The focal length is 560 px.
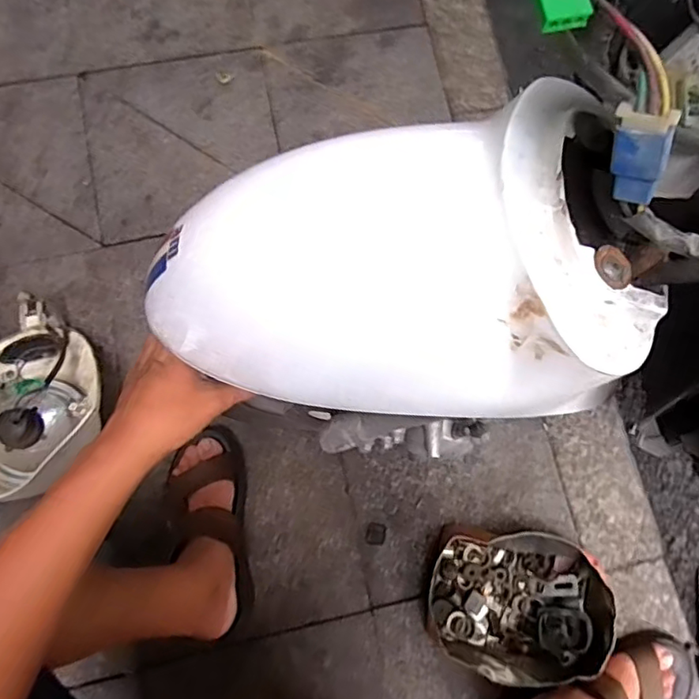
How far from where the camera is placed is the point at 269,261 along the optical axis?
37.1cm

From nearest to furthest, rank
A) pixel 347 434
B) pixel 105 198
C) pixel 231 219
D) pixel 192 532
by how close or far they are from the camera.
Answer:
1. pixel 231 219
2. pixel 347 434
3. pixel 192 532
4. pixel 105 198

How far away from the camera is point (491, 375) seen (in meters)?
0.336

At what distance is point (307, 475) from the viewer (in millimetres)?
815

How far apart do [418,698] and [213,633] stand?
0.896ft

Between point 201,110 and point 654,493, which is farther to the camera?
point 201,110

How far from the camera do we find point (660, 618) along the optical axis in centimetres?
74.3

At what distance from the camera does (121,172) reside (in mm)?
912

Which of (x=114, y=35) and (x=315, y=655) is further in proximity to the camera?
(x=114, y=35)

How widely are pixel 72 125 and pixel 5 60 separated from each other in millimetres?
159

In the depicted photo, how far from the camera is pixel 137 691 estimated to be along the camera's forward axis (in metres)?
0.744

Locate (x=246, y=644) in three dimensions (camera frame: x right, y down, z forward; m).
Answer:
(-0.129, 0.374, 0.755)

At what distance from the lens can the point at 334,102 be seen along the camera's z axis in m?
0.934

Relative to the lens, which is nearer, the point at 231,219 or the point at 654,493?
the point at 231,219

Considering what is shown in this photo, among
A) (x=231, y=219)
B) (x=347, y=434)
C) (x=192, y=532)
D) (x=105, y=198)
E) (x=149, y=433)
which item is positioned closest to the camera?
(x=231, y=219)

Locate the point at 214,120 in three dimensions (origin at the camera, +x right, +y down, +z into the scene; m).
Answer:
(-0.219, -0.376, 0.923)

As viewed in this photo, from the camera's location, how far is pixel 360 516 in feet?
2.615

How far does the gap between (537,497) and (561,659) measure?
198 millimetres

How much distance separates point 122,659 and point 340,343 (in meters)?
0.618

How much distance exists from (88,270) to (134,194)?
0.445 feet

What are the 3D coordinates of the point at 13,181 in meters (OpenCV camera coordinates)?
(-0.521, -0.264, 0.910)

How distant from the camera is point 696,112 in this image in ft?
0.652

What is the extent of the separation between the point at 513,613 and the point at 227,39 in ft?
3.249
